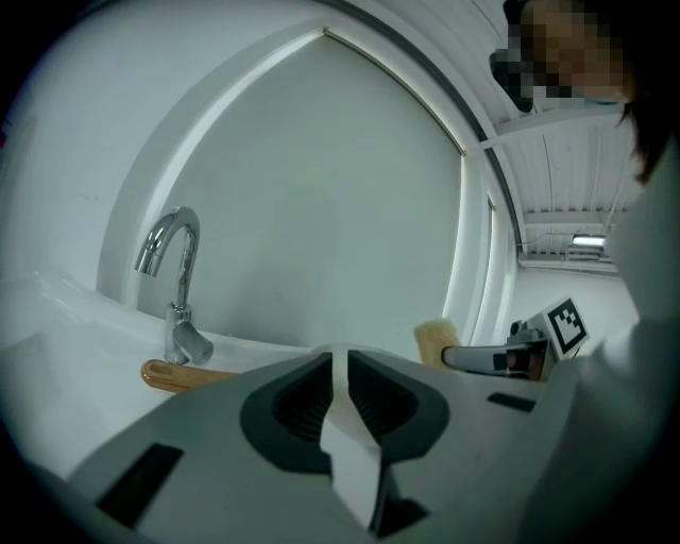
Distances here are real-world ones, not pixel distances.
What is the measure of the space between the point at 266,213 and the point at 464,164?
168.4 centimetres

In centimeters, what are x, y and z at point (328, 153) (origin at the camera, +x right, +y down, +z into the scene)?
(-4.1, -44.2, 51.5)

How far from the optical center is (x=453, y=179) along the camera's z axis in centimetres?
99.5

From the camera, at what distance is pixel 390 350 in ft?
2.415

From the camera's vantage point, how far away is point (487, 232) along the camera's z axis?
0.935 m

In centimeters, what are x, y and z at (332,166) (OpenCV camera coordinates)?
(-2.9, -39.0, 52.5)

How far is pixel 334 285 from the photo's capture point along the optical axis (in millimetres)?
561

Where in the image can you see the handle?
(174,374)

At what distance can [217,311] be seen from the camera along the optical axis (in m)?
0.383

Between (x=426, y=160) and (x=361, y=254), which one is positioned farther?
(x=426, y=160)

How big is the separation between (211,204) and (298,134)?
0.376m

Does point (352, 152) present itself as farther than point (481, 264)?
No

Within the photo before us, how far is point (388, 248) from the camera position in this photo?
678mm

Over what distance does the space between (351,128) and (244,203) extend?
55.1 centimetres

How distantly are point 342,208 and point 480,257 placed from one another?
3.378 feet

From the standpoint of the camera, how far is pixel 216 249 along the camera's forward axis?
0.377 metres

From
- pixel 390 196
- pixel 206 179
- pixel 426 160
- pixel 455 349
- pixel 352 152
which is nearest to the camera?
pixel 455 349

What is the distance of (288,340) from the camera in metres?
0.489
